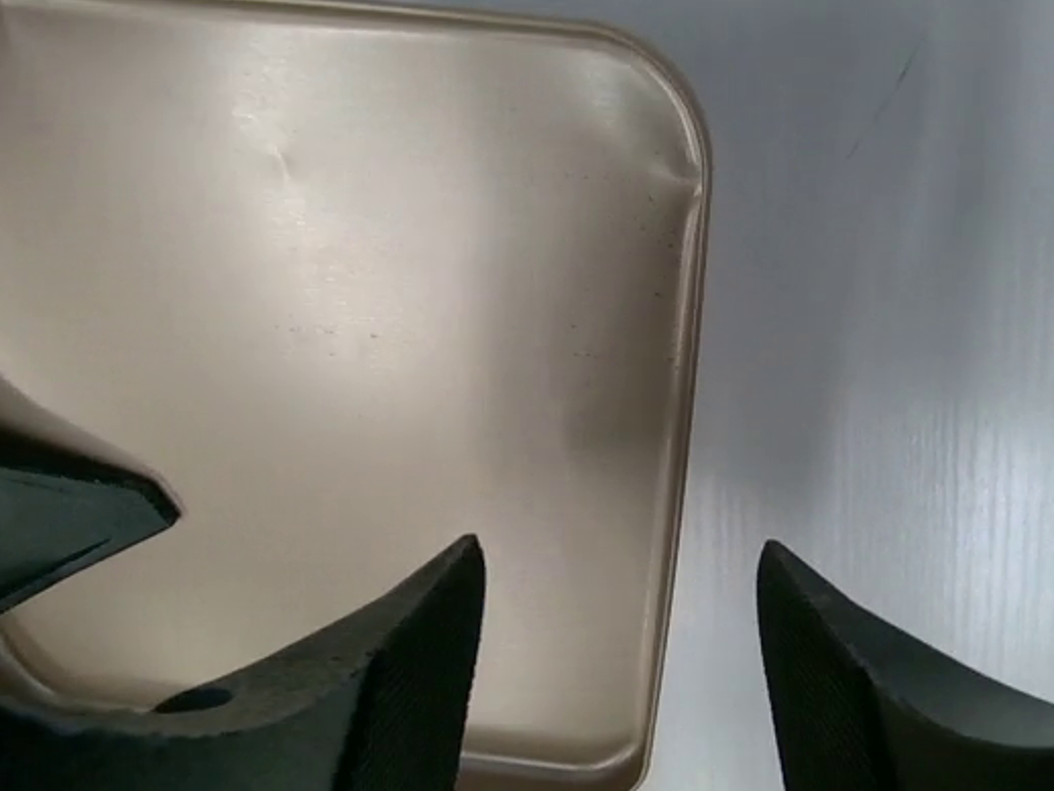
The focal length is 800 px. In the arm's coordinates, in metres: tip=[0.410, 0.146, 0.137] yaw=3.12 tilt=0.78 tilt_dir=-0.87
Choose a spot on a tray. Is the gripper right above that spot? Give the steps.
Tray: pixel (338, 269)
Going straight down, the gripper lands at: (842, 418)
Gap right in the picture ≈ -0.063 m
Gap up in the picture ≈ 0.050 m
Picture right, in the arm's axes = (cos(yaw), sin(yaw)) = (cos(3.12), sin(3.12)) = (-1.000, 0.022)
Picture up, in the arm's axes = (-sin(yaw), cos(yaw)) = (-0.022, -1.000)
Move = gap right × picture right + gap up × picture up = -0.063 × (-1.000, 0.022) + 0.050 × (-0.022, -1.000) = (0.062, -0.051) m
Goal = tip + move = (0.410, 0.146) + (0.062, -0.051) = (0.472, 0.095) m
Length of the move = √(0.062² + (-0.051)²) = 0.080 m
Lined up (within 0.02 m)? 0.080 ≥ 0.02, so no
